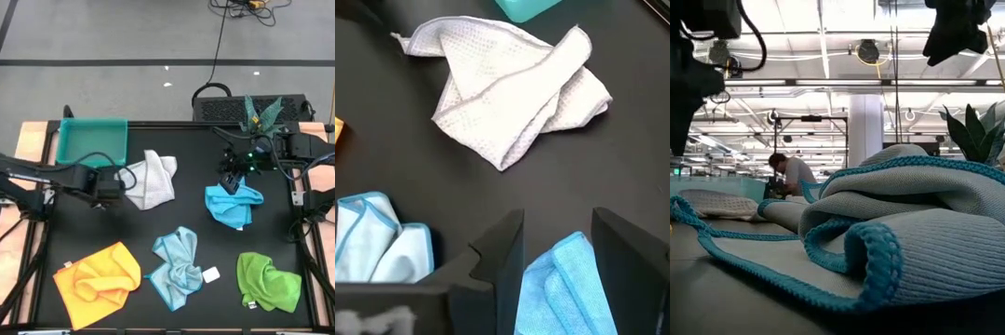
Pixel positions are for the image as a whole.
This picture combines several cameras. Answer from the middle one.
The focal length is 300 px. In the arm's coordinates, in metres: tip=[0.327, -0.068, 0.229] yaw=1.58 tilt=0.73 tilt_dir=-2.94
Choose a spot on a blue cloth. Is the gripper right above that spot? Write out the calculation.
Blue cloth: at (560, 278)
Going straight down, the gripper lands at: (572, 258)
Offset right in the image ≈ -0.012 m
Offset up in the image ≈ -0.019 m
Image right, in the arm's axes = (cos(yaw), sin(yaw)) = (cos(1.58), sin(1.58)) = (-0.009, 1.000)
Image up, in the arm's axes = (-sin(yaw), cos(yaw)) = (-1.000, -0.009)
Move = offset right × image right + offset up × image up = -0.012 × (-0.009, 1.000) + (-0.019) × (-1.000, -0.009) = (0.019, -0.012) m
Goal = tip + move = (0.327, -0.068) + (0.019, -0.012) = (0.346, -0.080) m
Length of the move = √(0.019² + (-0.012)²) = 0.022 m
Lined up (within 0.02 m)? 0.022 ≥ 0.02, so no
